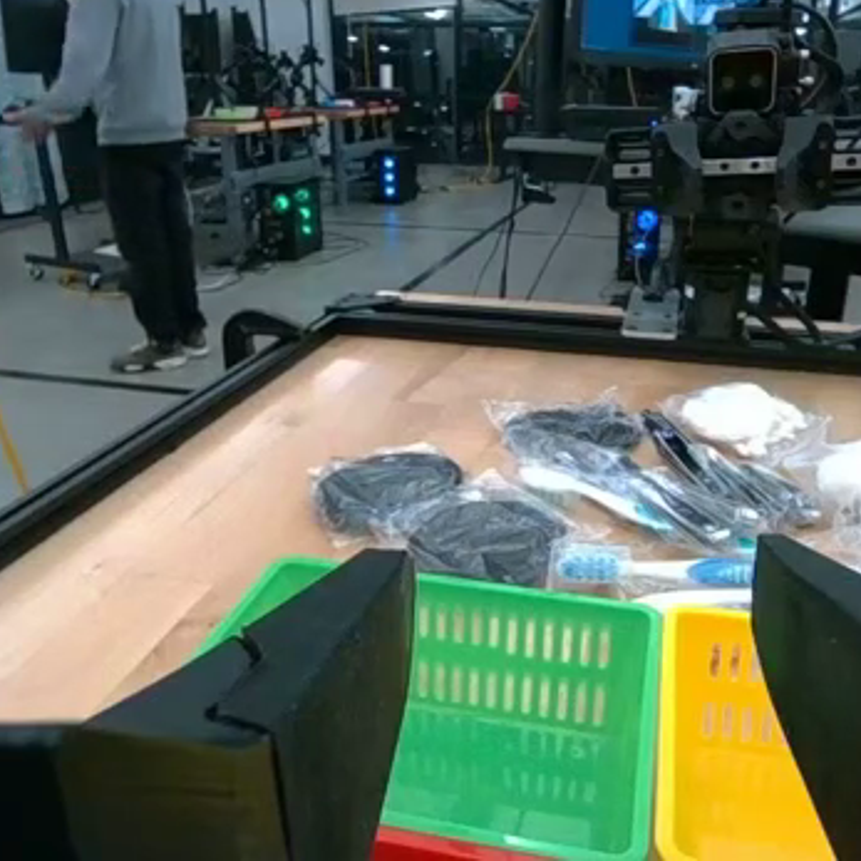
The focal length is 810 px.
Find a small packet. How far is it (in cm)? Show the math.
Position in the image: (743, 418)
Opposite edges: (691, 393), (808, 447)
Span in the image = √((808 − 691)² + (447 − 393)²) = 129 px
Physical span ≈ 9.5 cm
Depth = focal length × physical span / span in the image = 810 × 9.5 / 129 = 59.7 cm
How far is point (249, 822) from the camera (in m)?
0.06
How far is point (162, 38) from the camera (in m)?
2.63
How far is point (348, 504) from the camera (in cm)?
46.3
